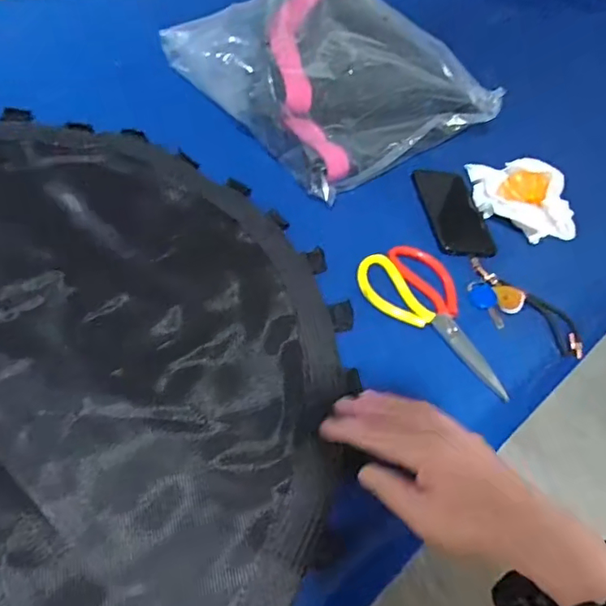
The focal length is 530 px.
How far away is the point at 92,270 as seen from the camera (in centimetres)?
54.6

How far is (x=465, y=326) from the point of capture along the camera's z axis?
593 mm

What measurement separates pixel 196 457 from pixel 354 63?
1.861 feet

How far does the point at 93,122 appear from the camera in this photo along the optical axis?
696 millimetres

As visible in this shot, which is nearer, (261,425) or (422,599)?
(261,425)

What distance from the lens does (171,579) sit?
388 millimetres

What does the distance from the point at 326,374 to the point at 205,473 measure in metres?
0.146

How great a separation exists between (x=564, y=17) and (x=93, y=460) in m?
1.625

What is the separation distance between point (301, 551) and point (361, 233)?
0.382 m

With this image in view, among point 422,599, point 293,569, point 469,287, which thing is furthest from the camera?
point 422,599

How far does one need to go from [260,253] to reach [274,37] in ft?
1.108

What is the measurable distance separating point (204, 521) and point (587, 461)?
4.244ft

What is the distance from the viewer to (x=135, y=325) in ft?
1.724

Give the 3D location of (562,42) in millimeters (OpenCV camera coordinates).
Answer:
(718, -721, 1443)

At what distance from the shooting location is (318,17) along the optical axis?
2.667 feet

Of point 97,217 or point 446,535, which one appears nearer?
point 446,535

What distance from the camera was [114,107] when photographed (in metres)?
0.732

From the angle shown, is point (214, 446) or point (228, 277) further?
point (228, 277)

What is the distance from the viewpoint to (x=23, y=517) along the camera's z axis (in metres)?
0.399

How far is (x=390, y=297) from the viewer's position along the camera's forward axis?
59.9cm

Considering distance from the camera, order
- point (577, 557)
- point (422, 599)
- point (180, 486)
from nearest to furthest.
1. point (577, 557)
2. point (180, 486)
3. point (422, 599)

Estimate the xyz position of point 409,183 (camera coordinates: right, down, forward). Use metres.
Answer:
(0.149, -0.168, 0.738)

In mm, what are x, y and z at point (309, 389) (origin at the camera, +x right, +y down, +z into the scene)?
(6, 81, 499)
